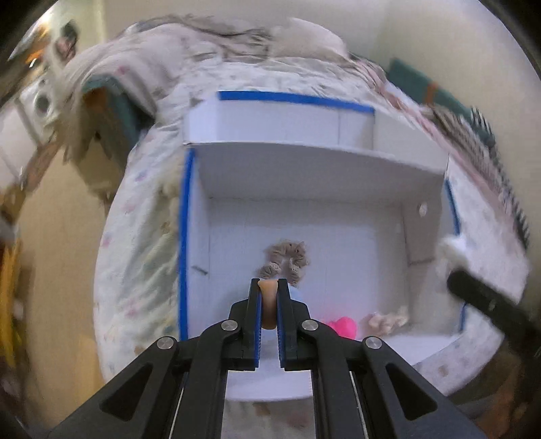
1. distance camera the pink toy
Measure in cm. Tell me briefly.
The distance from the camera to the pink toy is 22.3 cm.
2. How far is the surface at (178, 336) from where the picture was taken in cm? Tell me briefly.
The camera is separated from the surface at (178, 336) by 22.7 cm.
